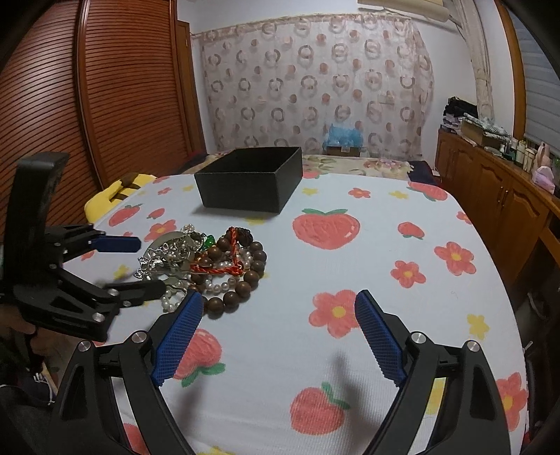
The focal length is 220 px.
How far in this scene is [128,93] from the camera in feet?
2.33

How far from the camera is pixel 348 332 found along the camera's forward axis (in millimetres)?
143

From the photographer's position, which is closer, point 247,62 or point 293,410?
point 293,410

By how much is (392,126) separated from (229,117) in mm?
1683

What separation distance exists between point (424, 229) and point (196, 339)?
0.27 metres

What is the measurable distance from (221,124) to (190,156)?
40.47 inches

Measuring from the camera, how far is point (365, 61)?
53.74 inches

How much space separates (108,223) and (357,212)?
451 millimetres

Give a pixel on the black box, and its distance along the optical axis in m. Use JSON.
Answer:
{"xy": [250, 182], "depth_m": 0.266}

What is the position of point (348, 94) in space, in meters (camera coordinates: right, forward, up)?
(0.653, 1.629, 1.331)

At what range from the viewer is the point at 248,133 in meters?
2.11

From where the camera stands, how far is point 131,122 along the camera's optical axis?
0.80 m

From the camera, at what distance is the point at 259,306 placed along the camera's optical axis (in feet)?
0.56

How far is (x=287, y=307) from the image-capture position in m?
0.17

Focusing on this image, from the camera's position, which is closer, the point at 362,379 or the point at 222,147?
the point at 362,379

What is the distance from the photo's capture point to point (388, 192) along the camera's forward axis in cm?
30.7

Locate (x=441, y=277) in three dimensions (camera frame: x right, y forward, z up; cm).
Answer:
(15.9, 16.5, -4.1)

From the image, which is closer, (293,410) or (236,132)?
(293,410)
